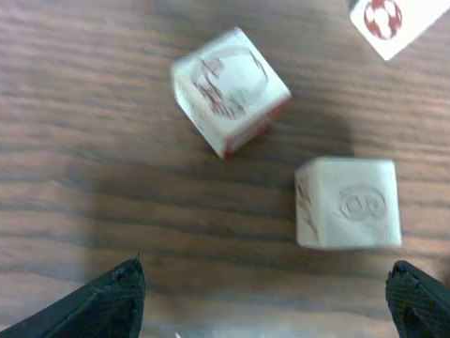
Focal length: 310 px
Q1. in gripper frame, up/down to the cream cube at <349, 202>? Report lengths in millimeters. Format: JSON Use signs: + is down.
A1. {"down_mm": -15}

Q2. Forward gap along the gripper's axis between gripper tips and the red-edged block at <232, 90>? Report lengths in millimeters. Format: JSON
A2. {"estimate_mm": 36}

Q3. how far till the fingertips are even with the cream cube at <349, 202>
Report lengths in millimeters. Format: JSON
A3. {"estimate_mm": 21}

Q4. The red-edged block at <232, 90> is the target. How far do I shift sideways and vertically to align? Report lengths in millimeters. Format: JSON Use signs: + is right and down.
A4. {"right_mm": -11, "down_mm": -50}

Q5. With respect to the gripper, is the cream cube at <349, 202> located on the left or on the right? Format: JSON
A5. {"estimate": "right"}

